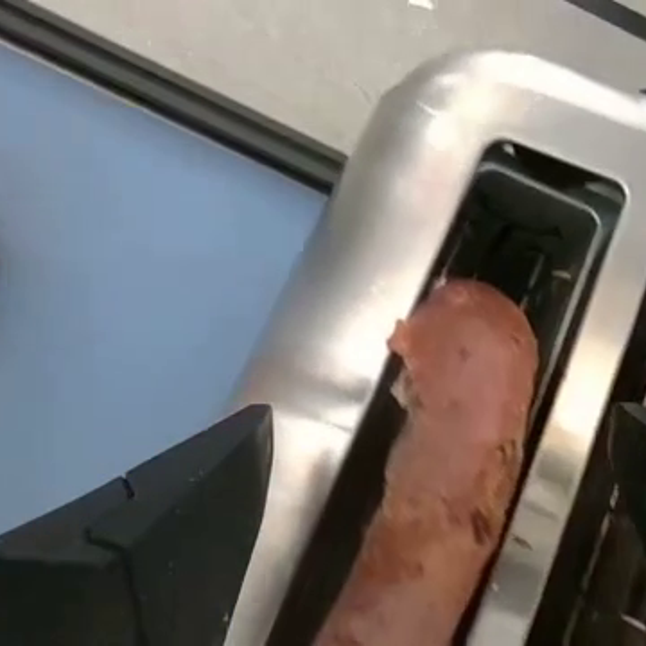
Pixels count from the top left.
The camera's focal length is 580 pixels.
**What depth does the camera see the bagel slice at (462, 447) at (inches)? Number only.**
4.0

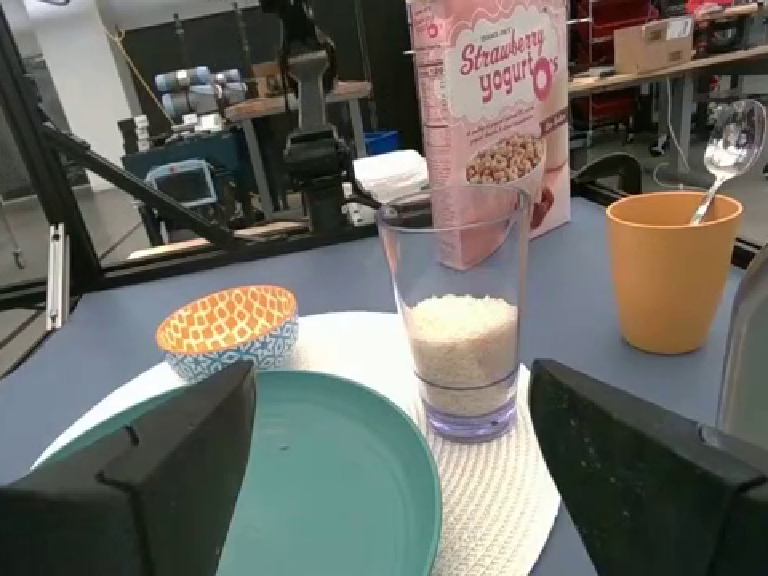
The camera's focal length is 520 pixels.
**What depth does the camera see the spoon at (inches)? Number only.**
13.9

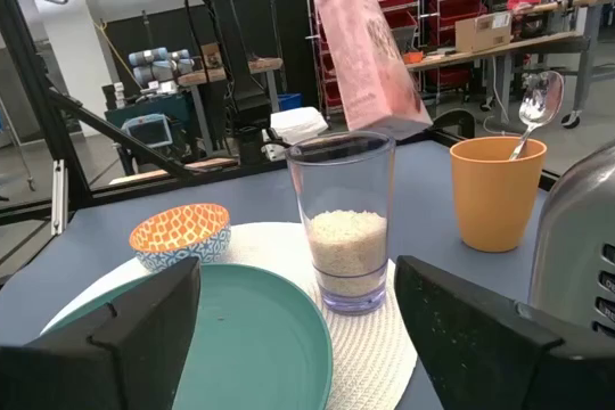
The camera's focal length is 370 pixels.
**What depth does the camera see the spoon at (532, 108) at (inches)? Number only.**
13.9

